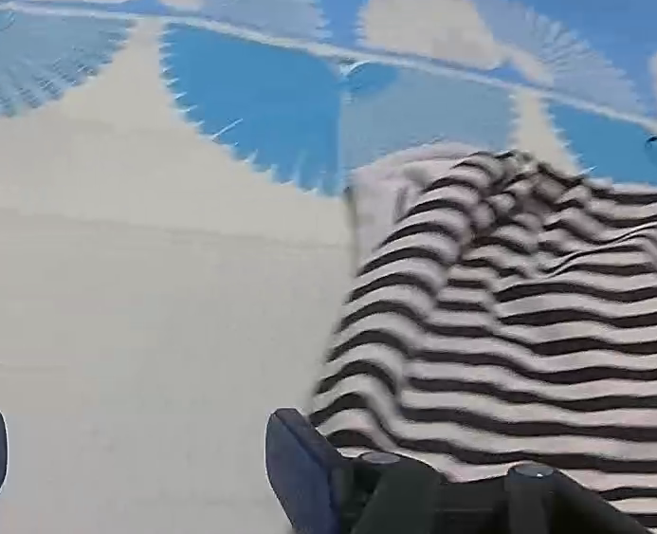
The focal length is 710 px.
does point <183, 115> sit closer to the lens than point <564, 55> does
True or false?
true

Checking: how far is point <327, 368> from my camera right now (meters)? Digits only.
0.337

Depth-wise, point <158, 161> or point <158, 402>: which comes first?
point <158, 402>

